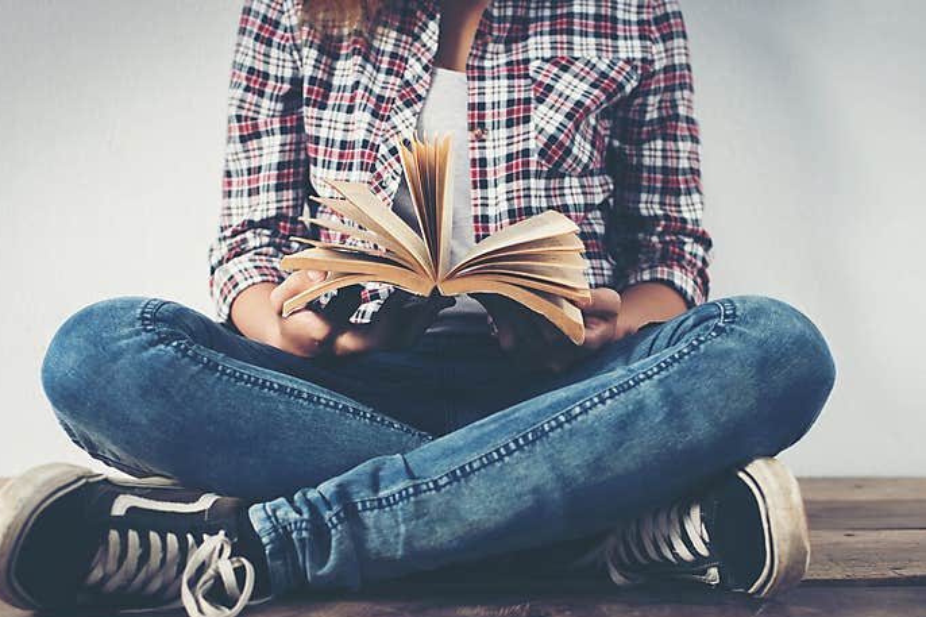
From the lens, the sneaker located at (118, 546) is about 85 centimeters away.
From the lens, the open book is about 82 centimeters away.
From the lens, pixel (712, 442) is about 89 centimeters away.
From the lens, pixel (88, 554) is about 84 centimeters away.
From the lens, pixel (502, 97) is about 112 centimeters away.
From the lens, pixel (204, 610) is about 84 centimeters away.
